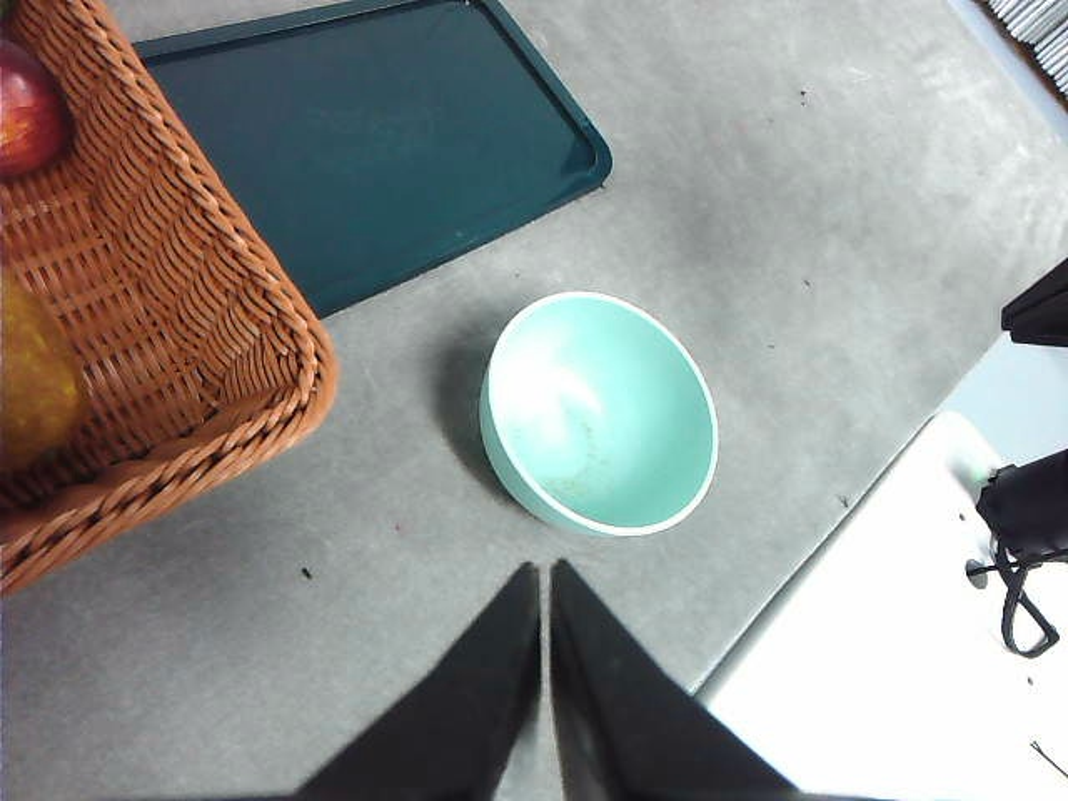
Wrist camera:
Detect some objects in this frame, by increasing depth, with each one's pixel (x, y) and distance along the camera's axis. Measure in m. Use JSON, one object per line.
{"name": "yellow brown fruit", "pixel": [42, 384], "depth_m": 0.212}
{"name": "red apple", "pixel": [35, 120], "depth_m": 0.285}
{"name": "brown wicker basket", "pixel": [202, 362], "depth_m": 0.318}
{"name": "dark green tray", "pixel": [372, 146], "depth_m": 0.412}
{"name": "mint green bowl", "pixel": [594, 416], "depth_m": 0.413}

